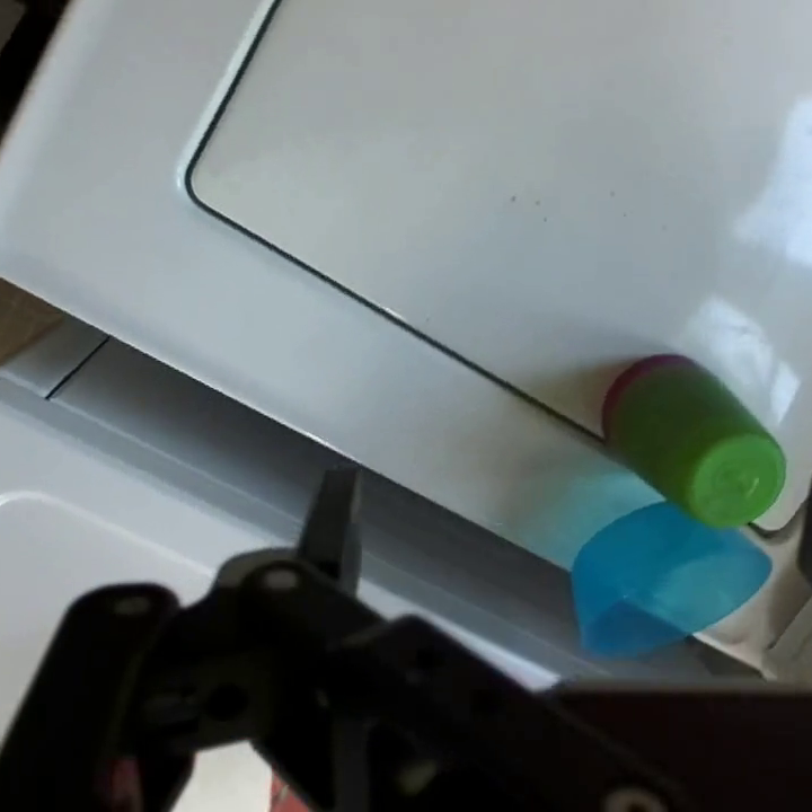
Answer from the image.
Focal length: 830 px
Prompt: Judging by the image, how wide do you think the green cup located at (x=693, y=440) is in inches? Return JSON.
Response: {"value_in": 2.6}

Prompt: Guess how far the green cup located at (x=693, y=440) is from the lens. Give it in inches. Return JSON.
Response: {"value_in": 16.4}

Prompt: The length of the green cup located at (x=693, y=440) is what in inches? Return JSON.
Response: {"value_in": 4.5}

